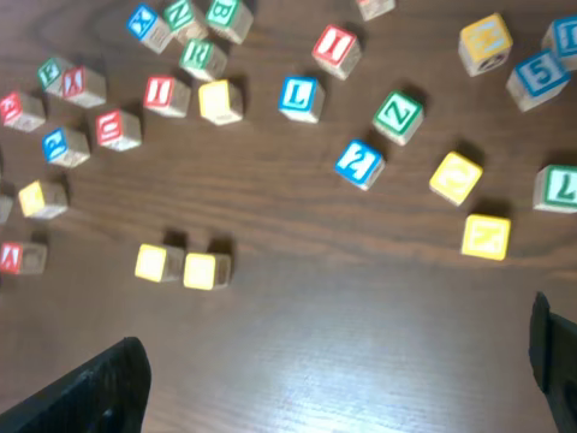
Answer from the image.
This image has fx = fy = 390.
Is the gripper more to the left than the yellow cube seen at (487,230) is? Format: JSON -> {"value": true}
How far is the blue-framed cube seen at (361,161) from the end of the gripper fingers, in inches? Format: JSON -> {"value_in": 9.6}
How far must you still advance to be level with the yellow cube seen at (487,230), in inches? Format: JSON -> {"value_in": 7.6}
